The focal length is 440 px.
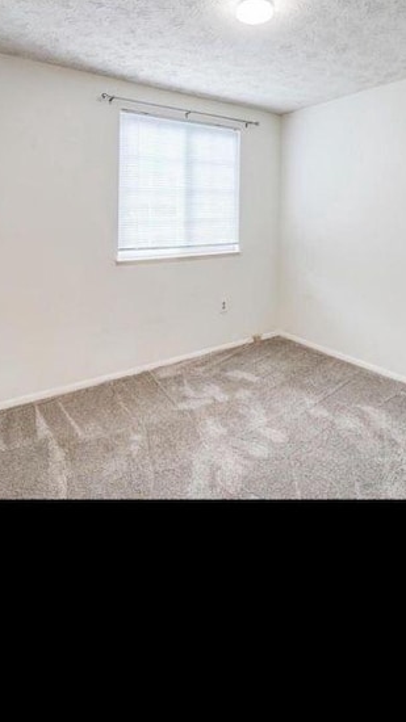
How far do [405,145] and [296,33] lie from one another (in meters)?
1.28

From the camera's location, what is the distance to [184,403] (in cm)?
299

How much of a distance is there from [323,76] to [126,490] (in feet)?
9.02

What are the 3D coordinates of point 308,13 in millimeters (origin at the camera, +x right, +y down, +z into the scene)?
(510, -1657, 1722)

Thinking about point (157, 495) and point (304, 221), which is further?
point (304, 221)

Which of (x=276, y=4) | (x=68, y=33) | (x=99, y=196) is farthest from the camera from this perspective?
(x=99, y=196)

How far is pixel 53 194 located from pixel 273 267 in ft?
7.06

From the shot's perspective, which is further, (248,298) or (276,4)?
(248,298)

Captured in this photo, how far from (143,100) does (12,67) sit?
0.90m

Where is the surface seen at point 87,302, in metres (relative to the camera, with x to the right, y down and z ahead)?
(-0.80, -0.44, 3.13)

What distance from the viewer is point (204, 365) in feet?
11.7

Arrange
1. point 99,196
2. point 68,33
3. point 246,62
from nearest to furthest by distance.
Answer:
point 68,33, point 246,62, point 99,196

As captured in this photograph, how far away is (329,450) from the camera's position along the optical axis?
2.46 meters

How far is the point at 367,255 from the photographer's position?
3.30 m

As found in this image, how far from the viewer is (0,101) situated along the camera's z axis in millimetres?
2381

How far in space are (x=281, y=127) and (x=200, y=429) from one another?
8.91ft

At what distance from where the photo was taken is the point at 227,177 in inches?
139

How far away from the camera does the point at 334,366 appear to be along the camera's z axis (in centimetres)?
356

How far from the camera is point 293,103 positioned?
10.6ft

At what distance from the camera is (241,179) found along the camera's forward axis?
11.7 feet

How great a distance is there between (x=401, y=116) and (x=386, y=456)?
222 cm

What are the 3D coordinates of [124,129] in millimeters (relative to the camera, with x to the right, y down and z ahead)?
(-586, -1669, 2890)

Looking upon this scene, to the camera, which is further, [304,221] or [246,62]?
[304,221]
